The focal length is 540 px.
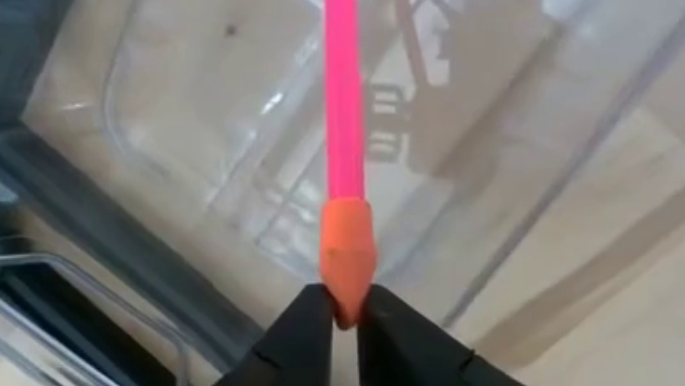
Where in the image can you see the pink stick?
(341, 74)

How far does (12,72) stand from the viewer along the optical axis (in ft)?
0.76

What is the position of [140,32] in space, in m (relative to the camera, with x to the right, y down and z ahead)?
(-0.085, -0.067, 0.222)

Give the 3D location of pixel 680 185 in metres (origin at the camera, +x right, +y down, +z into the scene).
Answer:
(0.113, -0.002, 0.191)

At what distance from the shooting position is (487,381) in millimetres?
66

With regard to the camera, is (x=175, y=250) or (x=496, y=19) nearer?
(x=496, y=19)

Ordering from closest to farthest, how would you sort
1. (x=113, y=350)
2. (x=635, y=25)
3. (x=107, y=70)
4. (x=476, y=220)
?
(x=635, y=25), (x=476, y=220), (x=107, y=70), (x=113, y=350)

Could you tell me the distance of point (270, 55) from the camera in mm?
213

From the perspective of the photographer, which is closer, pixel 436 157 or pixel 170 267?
pixel 436 157

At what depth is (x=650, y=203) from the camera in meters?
0.19

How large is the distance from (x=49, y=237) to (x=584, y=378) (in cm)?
24.5

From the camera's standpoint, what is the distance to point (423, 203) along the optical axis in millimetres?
213

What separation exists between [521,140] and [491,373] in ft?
0.47

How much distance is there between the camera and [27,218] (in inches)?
9.75

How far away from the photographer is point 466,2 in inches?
7.57

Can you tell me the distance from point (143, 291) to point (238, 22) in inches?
4.90

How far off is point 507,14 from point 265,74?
0.09 m

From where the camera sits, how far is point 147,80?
0.23 meters
